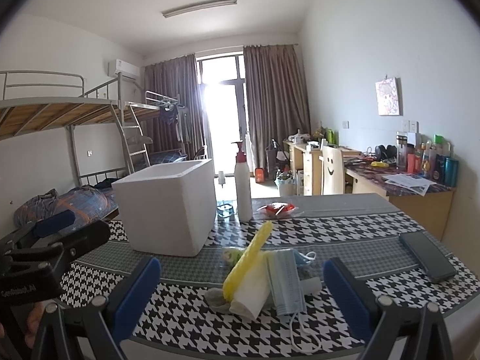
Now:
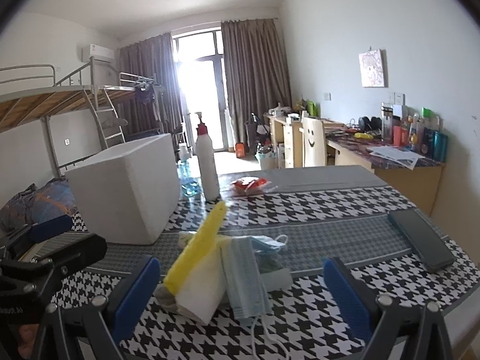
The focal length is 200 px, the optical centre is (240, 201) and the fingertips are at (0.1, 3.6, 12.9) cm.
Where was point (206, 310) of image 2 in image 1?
[256, 308]
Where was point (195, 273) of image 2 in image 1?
[248, 277]
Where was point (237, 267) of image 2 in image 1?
[282, 273]
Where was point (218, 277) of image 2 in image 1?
[264, 282]
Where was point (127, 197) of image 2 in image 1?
[175, 213]
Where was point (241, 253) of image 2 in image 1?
[285, 262]
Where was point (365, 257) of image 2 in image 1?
[379, 271]
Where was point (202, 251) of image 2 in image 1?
[254, 261]
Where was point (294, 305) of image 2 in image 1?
[323, 306]
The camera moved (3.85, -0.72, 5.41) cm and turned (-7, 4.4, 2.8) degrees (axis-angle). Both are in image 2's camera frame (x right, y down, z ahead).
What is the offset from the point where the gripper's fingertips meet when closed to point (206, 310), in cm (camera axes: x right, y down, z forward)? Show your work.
In image 1: (256, 308)
Lens distortion: too large to triangulate
Depth by eye: about 16.1 cm
Right of the camera: about -3.2 cm
Down from the camera: about 9.9 cm
From the fingertips = (right, down, depth) - fingertips = (-3.2, 9.9, 16.1) - (0.1, 3.6, 12.9) = (-3.3, 6.3, 3.2) cm
Would the fingertips close on that exact spot? no
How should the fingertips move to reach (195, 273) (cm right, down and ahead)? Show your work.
In image 1: (248, 277)
Lens distortion: too large to triangulate
Depth by eye: about 17.1 cm
Right of the camera: about -4.2 cm
Down from the camera: about 6.6 cm
From the fingertips = (right, down, depth) - fingertips = (-4.2, 6.6, 17.1) - (0.1, 3.6, 12.9) = (-4.3, 3.0, 4.2) cm
Would the fingertips close on that exact spot? no
